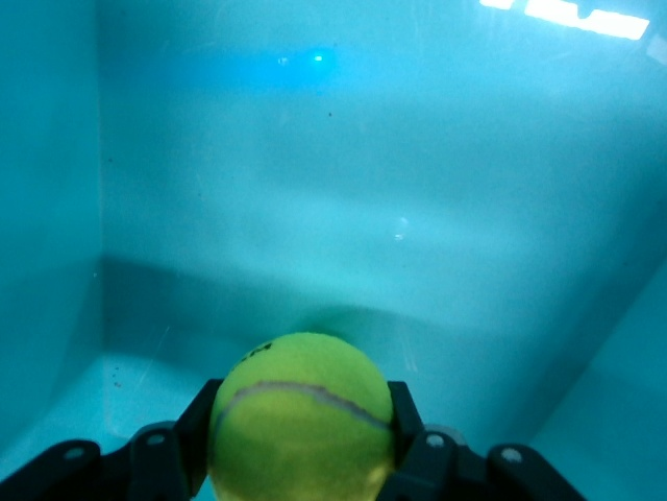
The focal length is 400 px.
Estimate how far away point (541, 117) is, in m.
0.134
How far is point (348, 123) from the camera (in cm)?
13.4
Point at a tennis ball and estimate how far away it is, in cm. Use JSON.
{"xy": [299, 428], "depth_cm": 11.9}
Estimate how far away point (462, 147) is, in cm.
13.9
